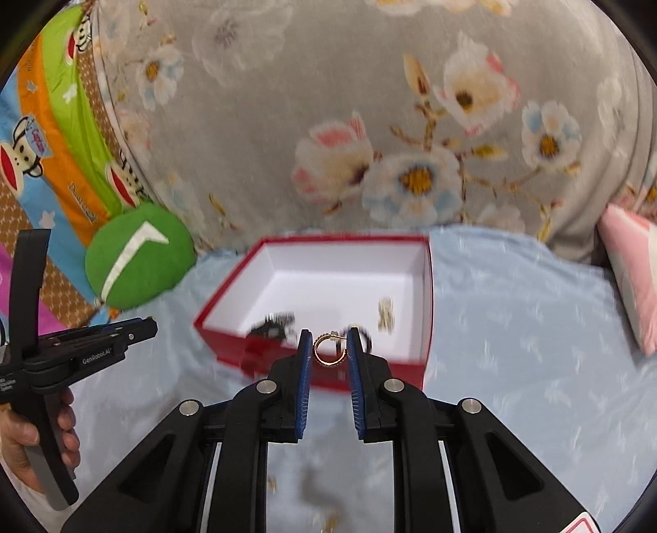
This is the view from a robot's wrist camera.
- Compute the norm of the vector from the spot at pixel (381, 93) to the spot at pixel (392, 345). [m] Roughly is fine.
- Around 0.42 metres, point to point.
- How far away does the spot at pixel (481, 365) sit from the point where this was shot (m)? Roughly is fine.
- Roughly 0.30 metres.
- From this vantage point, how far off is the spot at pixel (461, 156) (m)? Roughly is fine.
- The depth is 0.40 metres.
